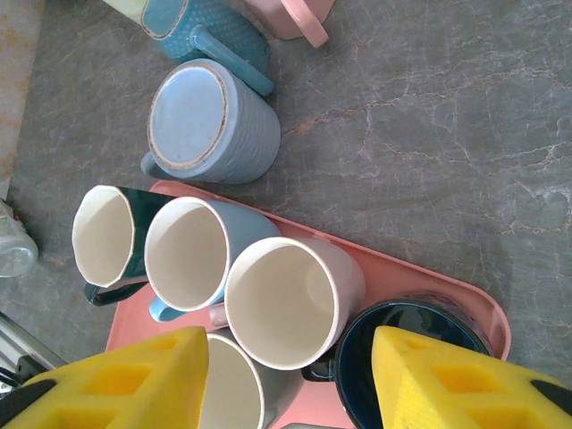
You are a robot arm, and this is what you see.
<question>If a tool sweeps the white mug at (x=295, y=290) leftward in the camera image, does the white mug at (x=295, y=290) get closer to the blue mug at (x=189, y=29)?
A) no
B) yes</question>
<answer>B</answer>
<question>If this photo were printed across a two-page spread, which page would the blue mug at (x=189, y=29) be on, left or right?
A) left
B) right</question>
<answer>A</answer>
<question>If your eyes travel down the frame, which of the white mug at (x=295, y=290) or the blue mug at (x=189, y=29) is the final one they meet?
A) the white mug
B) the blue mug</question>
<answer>A</answer>
